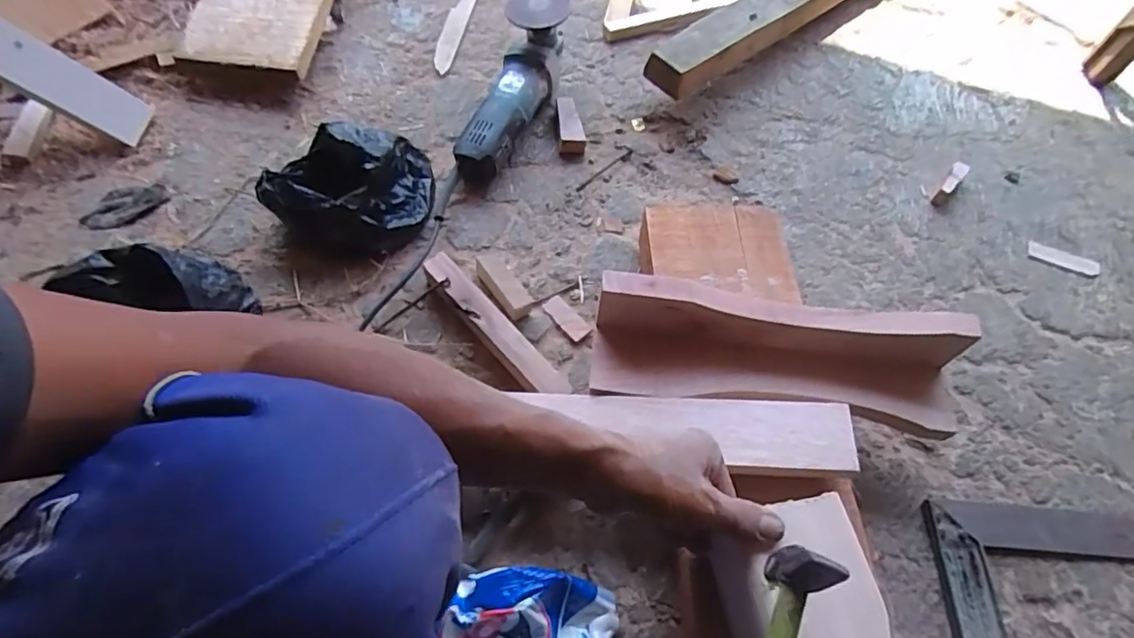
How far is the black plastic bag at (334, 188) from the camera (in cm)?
68.1
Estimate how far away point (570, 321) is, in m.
0.654
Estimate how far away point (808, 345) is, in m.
0.484
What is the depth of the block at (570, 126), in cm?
79.8
